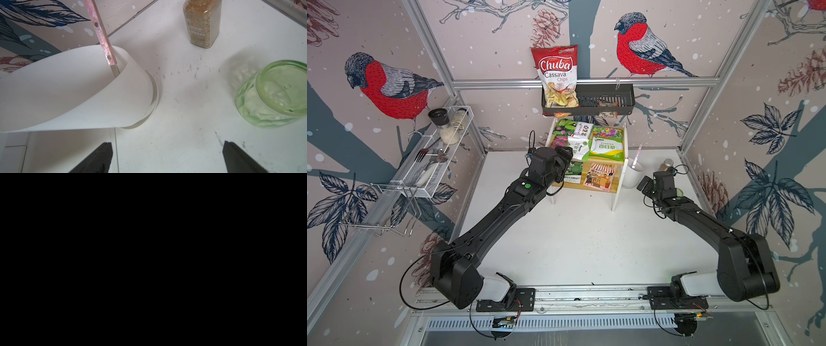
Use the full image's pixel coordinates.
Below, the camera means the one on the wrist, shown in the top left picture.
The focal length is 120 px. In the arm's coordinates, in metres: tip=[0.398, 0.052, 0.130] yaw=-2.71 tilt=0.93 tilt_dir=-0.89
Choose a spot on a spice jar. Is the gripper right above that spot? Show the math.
Spice jar: at (202, 15)
Going straight down, the gripper lands at: (189, 142)
Error right in the image ≈ 0.043 m
Error up in the image ≈ 0.165 m
Image right, in the arm's axes = (cos(yaw), sin(yaw)) = (cos(-2.71), sin(-2.71)) = (-0.908, -0.418)
Image up, in the arm's axes = (-sin(yaw), cos(yaw)) = (0.418, -0.908)
Move = error right · image right + error up · image up = 0.043 · (-0.908, -0.418) + 0.165 · (0.418, -0.908) = (0.030, -0.168) m
New position = tip + move = (0.398, 0.052) + (0.030, -0.168) = (0.428, -0.116) m
Distance to move = √(0.030² + (-0.168)²) = 0.171 m
Lined up (within 0.02 m)? 0.171 ≥ 0.02, so no
